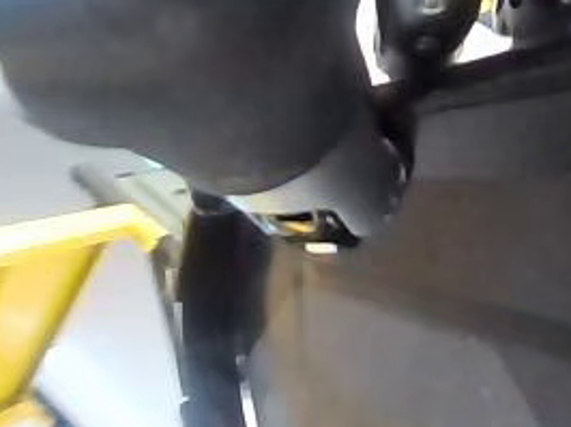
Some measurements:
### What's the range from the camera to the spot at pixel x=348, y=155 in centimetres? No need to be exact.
10

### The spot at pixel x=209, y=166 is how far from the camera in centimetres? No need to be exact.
9

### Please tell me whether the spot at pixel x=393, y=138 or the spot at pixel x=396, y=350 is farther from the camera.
spot at pixel x=396, y=350

